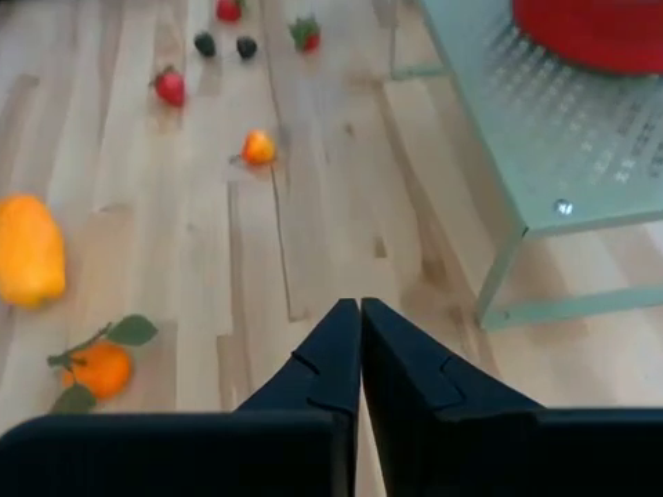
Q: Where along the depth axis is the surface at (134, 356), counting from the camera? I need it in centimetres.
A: 33.9 cm.
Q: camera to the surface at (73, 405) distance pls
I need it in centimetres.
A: 30.2 cm.
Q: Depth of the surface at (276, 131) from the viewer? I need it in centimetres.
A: 46.1 cm.
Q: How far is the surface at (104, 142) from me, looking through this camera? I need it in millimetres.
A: 465 mm.
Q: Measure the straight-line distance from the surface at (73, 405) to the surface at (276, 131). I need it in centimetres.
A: 30.2 cm.
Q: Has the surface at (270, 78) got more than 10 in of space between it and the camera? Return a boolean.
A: True
